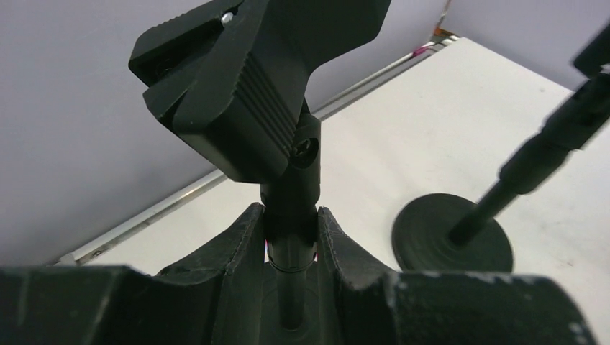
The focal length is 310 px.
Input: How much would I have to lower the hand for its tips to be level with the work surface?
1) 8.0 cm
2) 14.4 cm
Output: 2
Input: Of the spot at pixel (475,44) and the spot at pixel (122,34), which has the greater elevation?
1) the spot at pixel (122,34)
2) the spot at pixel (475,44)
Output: 1
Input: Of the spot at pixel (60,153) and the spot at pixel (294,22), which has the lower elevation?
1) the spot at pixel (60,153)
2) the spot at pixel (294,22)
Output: 1
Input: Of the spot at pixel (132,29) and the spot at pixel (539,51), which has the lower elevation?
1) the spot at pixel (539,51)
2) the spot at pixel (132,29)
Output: 1
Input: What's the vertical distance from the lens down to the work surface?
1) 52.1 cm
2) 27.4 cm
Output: 2
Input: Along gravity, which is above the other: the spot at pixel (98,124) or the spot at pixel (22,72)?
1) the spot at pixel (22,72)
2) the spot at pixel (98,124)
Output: 1
